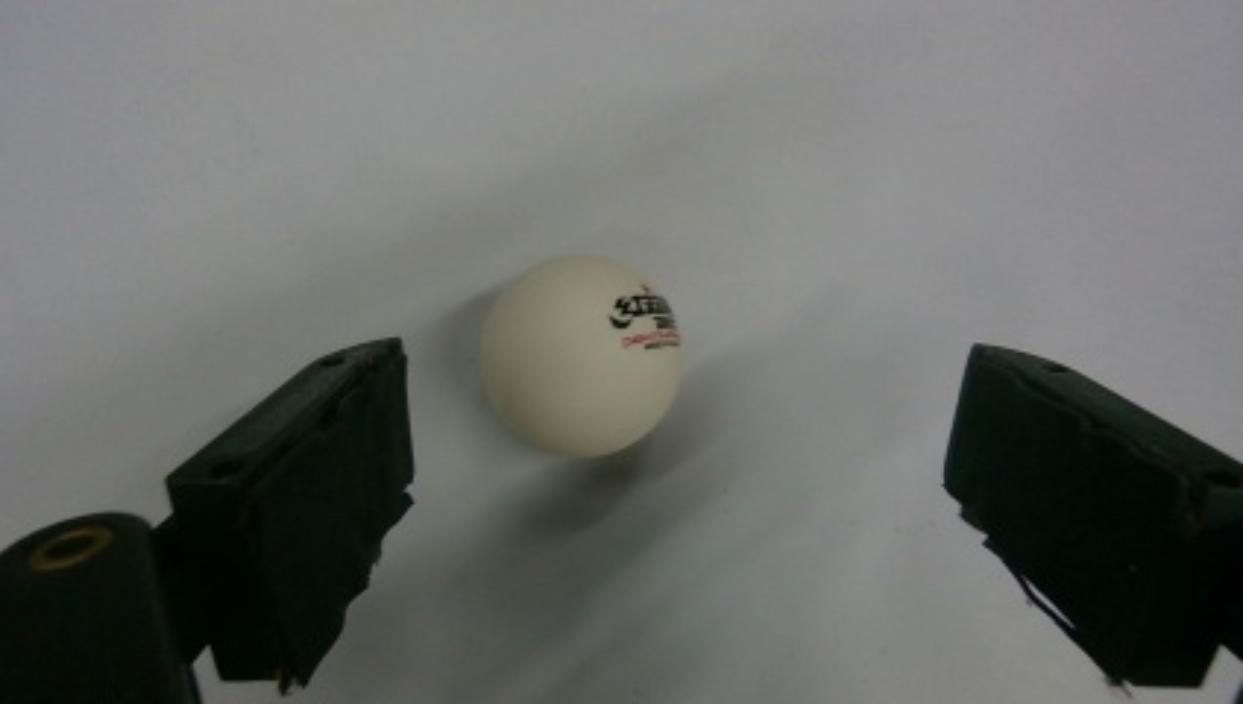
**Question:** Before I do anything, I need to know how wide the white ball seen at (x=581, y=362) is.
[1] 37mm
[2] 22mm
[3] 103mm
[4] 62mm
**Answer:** [1] 37mm

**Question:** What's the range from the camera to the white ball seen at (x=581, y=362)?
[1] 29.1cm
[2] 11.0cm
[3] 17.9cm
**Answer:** [2] 11.0cm

